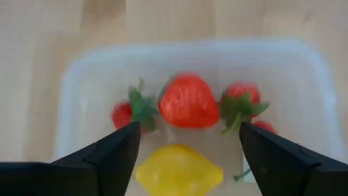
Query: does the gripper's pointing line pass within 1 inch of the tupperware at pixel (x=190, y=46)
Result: No.
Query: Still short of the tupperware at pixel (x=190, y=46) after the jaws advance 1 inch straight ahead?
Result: Yes.
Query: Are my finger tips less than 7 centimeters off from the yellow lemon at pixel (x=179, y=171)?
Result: Yes.
